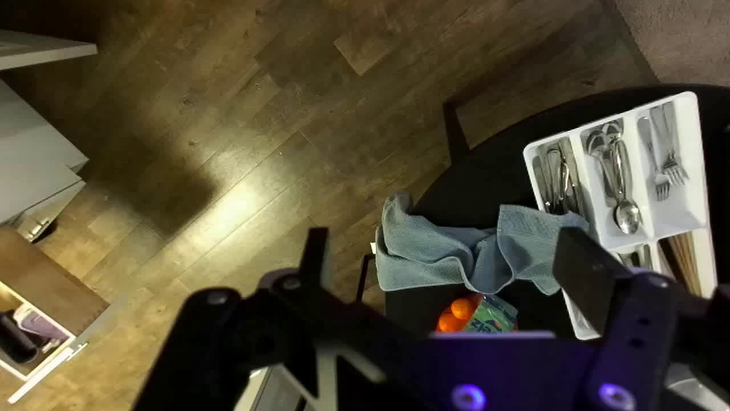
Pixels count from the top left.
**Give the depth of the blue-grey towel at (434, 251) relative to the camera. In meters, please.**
About 0.977 m.

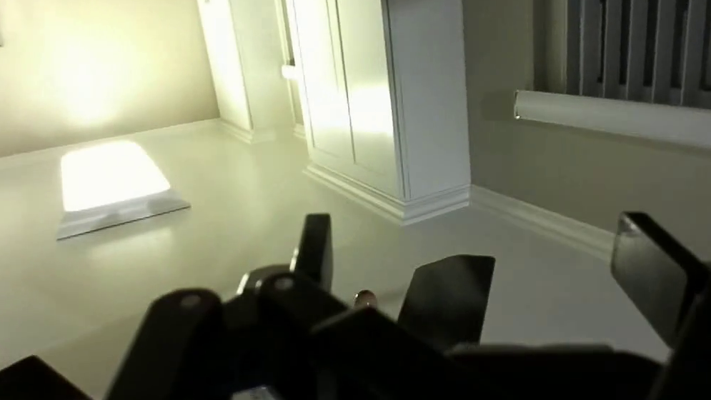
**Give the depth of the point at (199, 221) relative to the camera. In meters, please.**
About 2.300 m.

